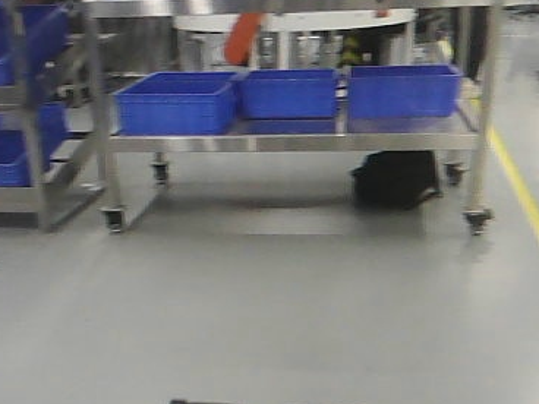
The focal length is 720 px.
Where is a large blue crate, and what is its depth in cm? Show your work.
Pixel: (271, 94)
Opposite edges: (240, 93), (334, 93)
Apparent size = 334 - 240 = 94 px
Real size ≈ 37.9 cm
Distance = focal length * real size / apparent size = 720 * 37.9 / 94 = 290.3 cm
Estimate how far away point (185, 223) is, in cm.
296.8
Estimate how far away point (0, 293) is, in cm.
238.2
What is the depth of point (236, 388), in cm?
181.4
